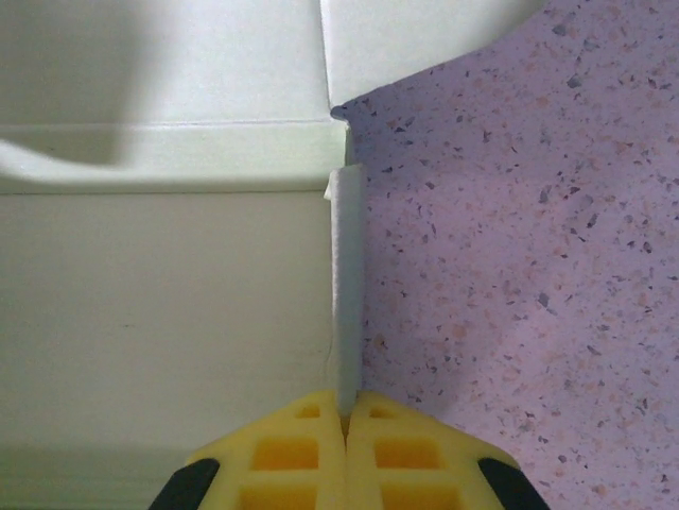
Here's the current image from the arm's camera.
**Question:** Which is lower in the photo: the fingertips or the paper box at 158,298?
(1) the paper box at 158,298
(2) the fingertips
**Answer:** (2) the fingertips

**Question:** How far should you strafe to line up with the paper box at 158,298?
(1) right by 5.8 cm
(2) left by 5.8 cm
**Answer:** (2) left by 5.8 cm

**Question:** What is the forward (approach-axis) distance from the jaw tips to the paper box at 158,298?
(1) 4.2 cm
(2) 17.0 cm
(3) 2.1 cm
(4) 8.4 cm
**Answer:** (1) 4.2 cm

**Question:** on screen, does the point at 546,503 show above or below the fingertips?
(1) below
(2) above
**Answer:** (1) below

